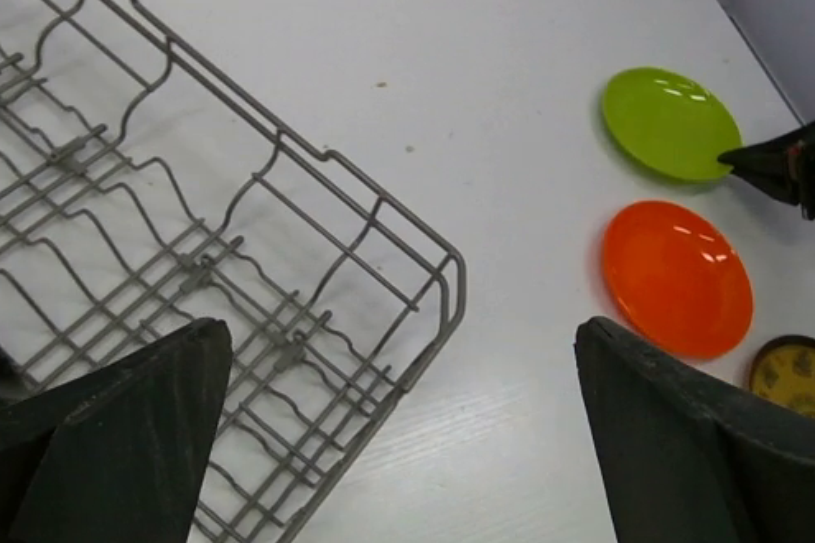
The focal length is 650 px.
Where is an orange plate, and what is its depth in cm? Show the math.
Pixel: (677, 280)
Edges: (614, 218), (738, 341)
Size in pixels = sqrt((738 - 614)^2 + (341 - 218)^2) = 175 px
True size: about 14.8 cm
Depth = focal length * true size / size in pixels = 650 * 14.8 / 175 = 55.0 cm
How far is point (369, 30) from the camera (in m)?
0.602
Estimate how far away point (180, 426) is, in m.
0.120
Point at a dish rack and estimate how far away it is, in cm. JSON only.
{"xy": [99, 193], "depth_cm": 44.7}
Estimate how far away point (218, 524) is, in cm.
36.9
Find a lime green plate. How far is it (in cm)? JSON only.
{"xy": [670, 124], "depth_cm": 66.9}
